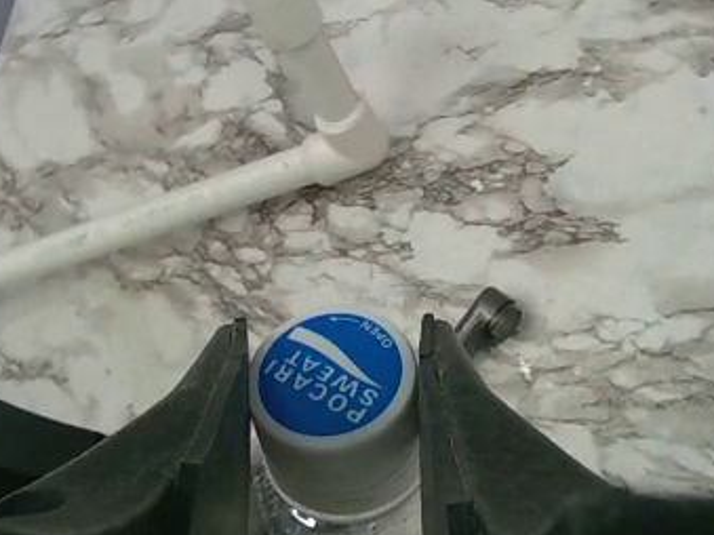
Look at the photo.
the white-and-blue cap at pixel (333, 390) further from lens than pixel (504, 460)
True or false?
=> True
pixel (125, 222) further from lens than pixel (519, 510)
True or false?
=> True
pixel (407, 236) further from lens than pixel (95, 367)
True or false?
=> False
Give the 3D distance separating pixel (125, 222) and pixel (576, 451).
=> 0.316 m
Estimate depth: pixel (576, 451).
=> 0.430 m
